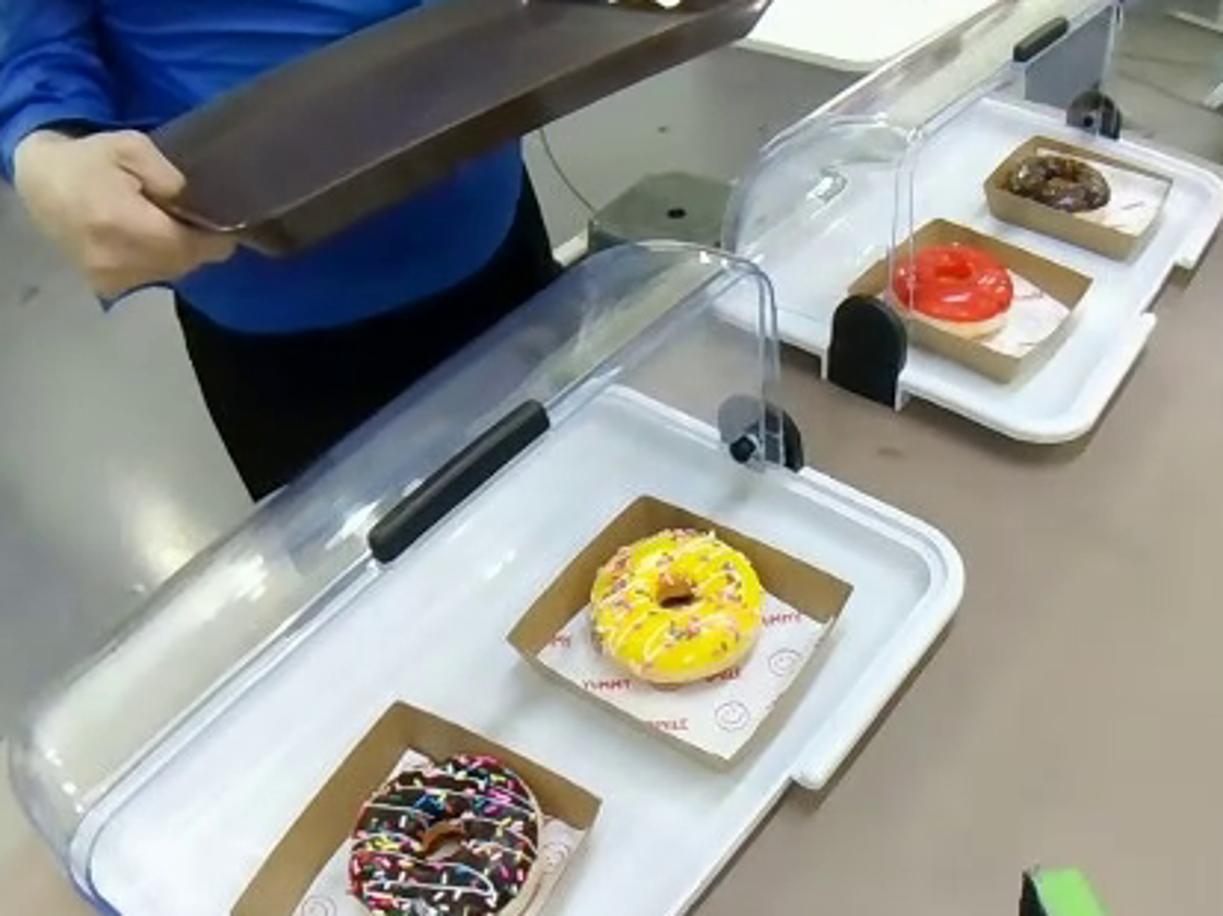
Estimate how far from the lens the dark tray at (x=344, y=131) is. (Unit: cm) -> 58.7cm
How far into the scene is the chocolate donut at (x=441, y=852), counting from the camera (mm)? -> 473mm
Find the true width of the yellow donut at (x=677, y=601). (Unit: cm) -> 9.3cm
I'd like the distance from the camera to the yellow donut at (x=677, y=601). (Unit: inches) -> 23.0in
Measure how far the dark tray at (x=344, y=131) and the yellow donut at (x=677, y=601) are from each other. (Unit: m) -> 0.350m
